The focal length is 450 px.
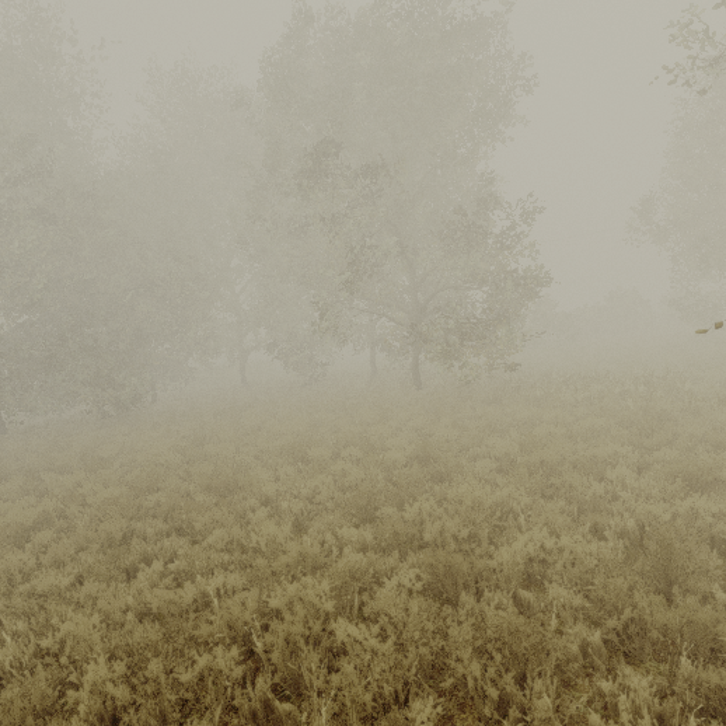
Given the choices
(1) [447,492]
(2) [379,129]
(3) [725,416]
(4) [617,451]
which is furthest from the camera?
(2) [379,129]

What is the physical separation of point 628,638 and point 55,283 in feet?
73.6

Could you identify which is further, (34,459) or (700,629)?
(34,459)

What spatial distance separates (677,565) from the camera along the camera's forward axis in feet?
15.2

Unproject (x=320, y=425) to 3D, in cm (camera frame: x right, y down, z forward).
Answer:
(-154, 226, 1575)

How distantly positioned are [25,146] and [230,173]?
9.62 metres

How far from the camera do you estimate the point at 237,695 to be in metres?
3.43

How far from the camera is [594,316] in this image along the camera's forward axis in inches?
1339

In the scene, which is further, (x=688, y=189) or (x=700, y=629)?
(x=688, y=189)

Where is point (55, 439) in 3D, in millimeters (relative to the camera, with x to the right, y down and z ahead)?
(-11583, 2906, 16327)

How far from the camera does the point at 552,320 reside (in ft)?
100

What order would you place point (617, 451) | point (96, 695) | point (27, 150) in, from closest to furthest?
point (96, 695) < point (617, 451) < point (27, 150)

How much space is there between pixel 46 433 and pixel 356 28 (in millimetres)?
20751

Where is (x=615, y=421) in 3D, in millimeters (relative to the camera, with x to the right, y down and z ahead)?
(5728, 1357, 10312)

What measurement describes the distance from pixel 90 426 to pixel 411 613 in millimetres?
20016

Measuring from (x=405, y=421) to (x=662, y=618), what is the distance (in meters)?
9.97

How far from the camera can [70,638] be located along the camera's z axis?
14.3 feet

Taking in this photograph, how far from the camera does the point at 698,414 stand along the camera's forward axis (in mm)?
9971

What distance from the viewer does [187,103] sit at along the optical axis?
24.4 meters

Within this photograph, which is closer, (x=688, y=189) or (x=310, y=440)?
(x=310, y=440)

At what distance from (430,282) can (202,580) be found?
695 inches

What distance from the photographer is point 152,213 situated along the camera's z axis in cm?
2364

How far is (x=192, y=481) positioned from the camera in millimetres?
9303
